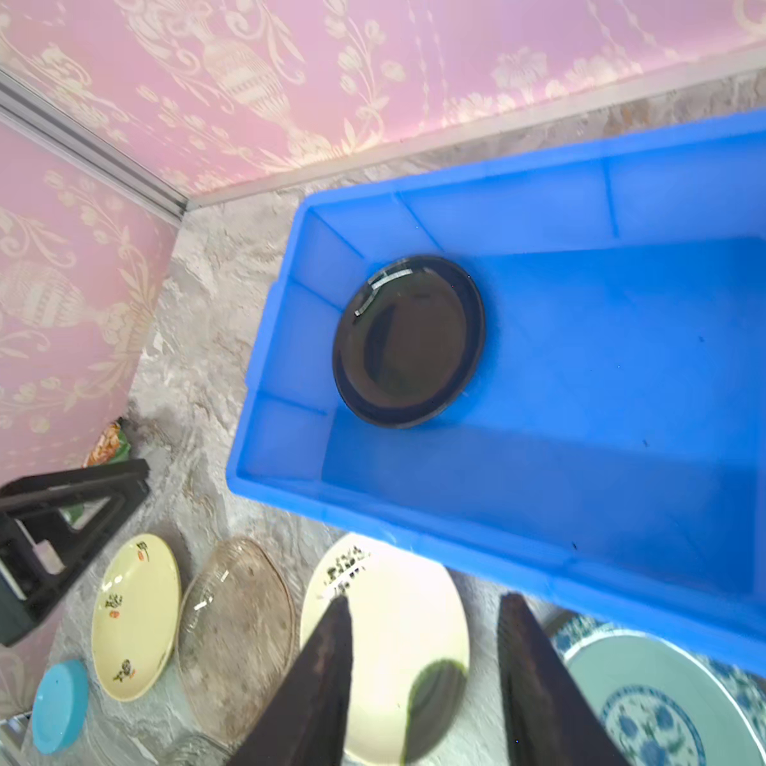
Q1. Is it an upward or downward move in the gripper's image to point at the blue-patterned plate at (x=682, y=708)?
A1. down

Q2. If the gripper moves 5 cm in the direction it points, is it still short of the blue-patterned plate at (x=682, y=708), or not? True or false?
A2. True

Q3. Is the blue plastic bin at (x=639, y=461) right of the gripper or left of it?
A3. right

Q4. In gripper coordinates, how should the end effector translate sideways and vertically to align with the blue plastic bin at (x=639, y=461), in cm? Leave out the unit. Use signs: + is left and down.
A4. [-14.5, 8.8]

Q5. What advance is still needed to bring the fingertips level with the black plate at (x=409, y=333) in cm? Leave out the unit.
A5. 29.9

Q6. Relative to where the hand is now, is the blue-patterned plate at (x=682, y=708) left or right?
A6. right

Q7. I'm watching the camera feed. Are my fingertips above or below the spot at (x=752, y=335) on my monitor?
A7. Below

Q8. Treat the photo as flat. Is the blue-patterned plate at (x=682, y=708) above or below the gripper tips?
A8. Below

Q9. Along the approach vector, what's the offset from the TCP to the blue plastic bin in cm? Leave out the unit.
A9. 16.6

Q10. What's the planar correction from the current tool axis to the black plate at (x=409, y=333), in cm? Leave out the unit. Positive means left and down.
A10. [0.8, 5.7]

